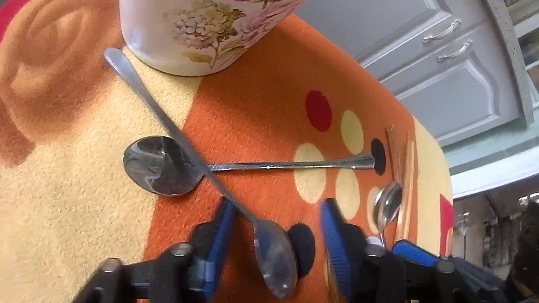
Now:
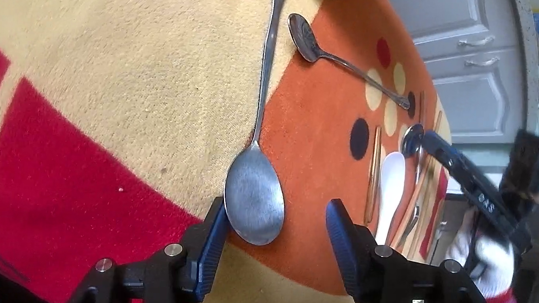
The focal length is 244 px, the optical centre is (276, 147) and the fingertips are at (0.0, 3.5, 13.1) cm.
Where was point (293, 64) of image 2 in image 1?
[162, 206]
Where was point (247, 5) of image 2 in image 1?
[84, 149]
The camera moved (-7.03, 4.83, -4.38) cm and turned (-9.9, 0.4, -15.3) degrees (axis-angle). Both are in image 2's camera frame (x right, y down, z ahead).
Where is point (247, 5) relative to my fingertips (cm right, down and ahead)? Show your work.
Same point in image 1: (84, 149)
Lens distortion: too large to triangulate
Depth by eye ~ 13.1 cm
Right of the camera ~ -1.8 cm
Down from the camera ~ -8.7 cm
From the fingertips = (right, down, depth) - fingertips = (-1.8, -8.7, 13.1) - (0.0, 3.5, 13.1) = (-1.8, -12.2, 0.0) cm
Would the fingertips close on that exact spot? no
